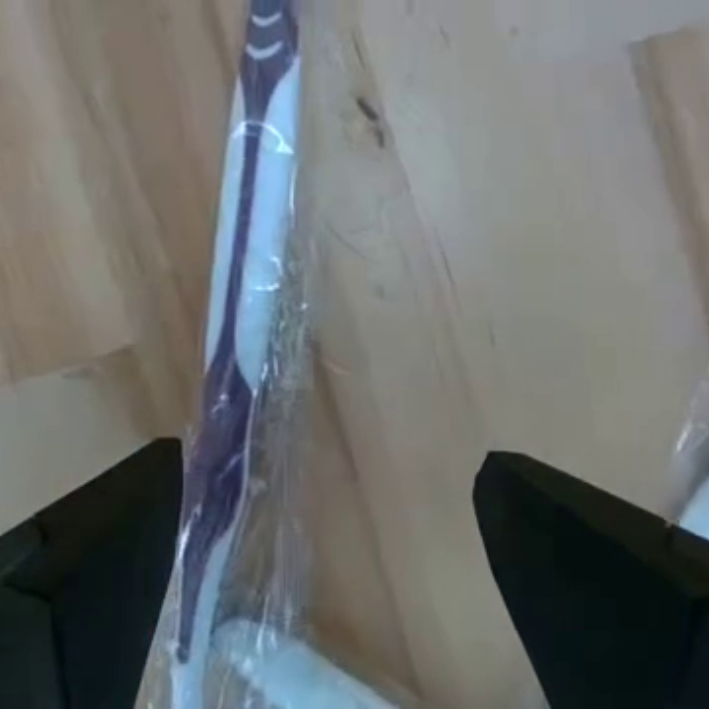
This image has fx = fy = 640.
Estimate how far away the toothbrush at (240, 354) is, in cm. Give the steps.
True span ≈ 1.2 cm
Endpoints: (205, 350), (266, 358)
Apparent span = √((266 - 205)² + (358 - 350)²) = 62 px
Distance = focal length × true span / apparent span = 640 × 1.2 / 62 = 12.4 cm
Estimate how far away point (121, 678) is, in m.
0.08
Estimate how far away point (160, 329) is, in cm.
12.9
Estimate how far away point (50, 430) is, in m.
0.13
